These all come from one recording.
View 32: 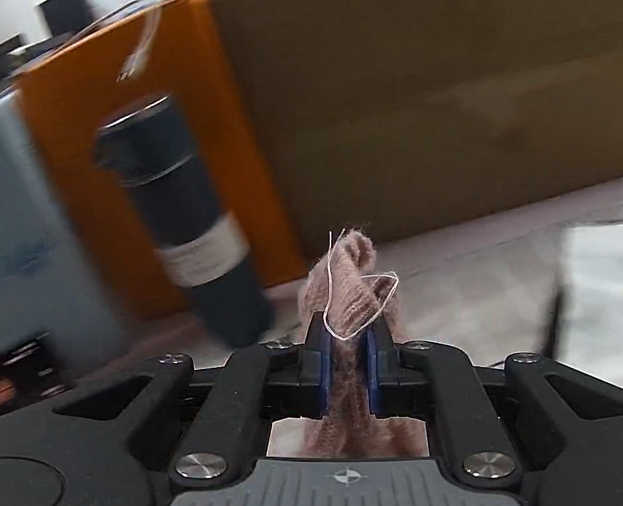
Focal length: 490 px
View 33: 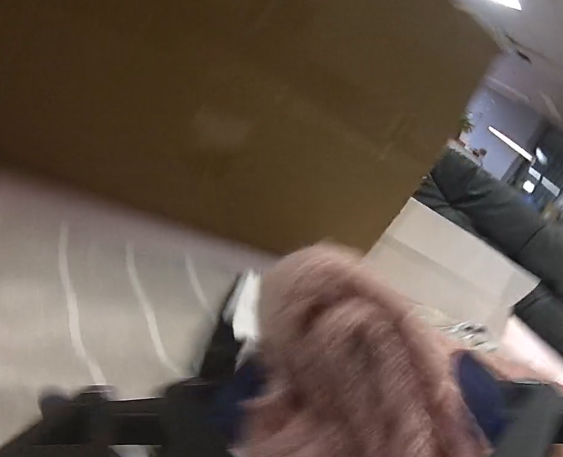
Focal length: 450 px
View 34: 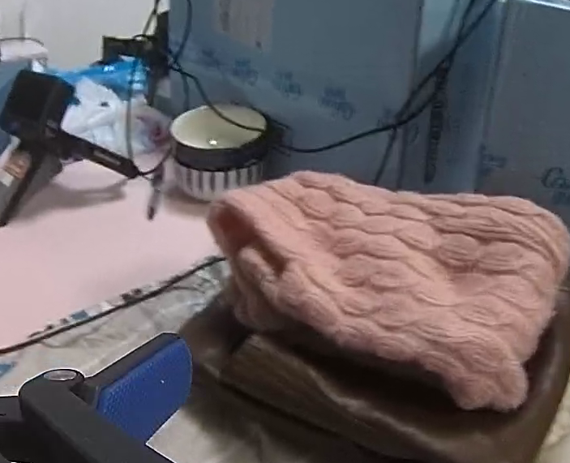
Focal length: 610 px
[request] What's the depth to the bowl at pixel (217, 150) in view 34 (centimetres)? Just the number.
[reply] 67.0
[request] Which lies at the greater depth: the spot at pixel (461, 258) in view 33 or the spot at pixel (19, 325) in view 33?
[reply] spot at pixel (461, 258) in view 33
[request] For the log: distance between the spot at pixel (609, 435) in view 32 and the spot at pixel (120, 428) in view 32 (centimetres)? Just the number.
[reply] 7.2
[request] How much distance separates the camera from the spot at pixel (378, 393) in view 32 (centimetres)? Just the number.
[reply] 9.0
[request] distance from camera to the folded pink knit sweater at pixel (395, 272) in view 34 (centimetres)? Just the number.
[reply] 35.9
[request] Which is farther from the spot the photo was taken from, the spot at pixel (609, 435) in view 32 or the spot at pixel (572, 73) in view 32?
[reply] spot at pixel (572, 73) in view 32
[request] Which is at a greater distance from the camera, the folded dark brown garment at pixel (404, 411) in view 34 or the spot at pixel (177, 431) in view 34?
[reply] spot at pixel (177, 431) in view 34
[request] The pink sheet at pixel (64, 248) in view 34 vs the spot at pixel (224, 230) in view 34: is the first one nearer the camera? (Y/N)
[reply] N
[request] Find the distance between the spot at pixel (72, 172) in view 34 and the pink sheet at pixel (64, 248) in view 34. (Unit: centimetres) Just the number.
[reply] 19.7
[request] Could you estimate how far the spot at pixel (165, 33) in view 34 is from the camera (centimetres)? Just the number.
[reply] 87.9
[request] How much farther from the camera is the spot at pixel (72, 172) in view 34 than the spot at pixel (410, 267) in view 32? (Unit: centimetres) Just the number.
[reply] 34.3
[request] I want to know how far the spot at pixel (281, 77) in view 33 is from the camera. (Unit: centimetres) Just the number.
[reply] 32.5
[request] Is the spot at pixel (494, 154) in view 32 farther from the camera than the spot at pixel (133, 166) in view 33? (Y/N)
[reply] Y
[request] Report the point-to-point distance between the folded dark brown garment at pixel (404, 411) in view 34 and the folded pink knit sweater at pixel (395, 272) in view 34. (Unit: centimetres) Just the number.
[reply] 8.4
